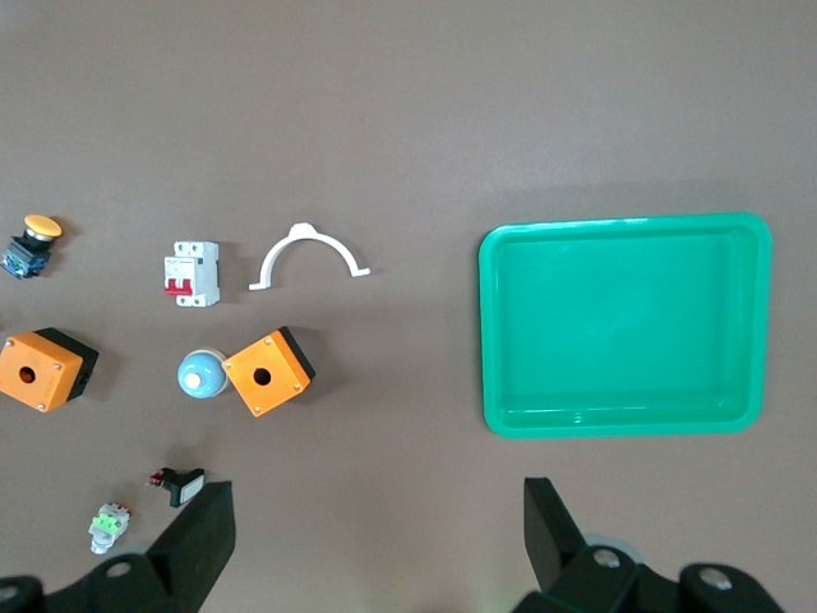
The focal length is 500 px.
> Can the hand, opened 0.6 metres, get around the green tray? Answer yes or no.
yes
> Tell me the distance between the green tray at (626, 325) and the white clip at (301, 230). Report lengths in metres. Reply in plain English.
Between the green tray at (626, 325) and the white clip at (301, 230), the distance is 0.42 metres.
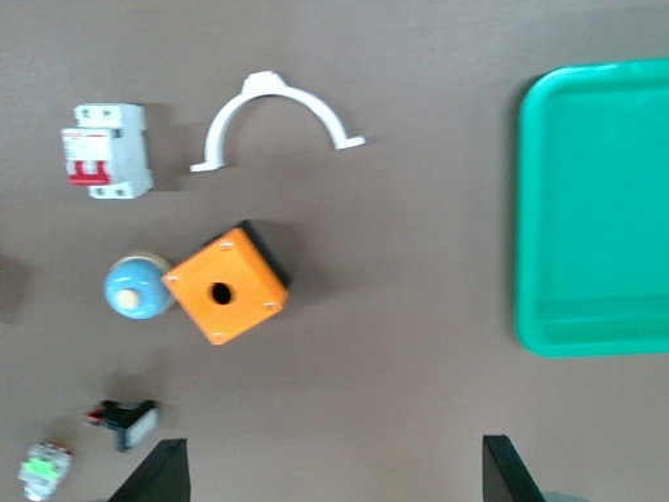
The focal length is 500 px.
> Can the hand, opened 0.03 metres, get around the breaker at (105, 149)? Answer yes or no.
no
> Tell me the distance between the green tray at (647, 178) and the breaker at (105, 149). Report lengths in metres. Reply in plain English.
Between the green tray at (647, 178) and the breaker at (105, 149), the distance is 0.47 metres.
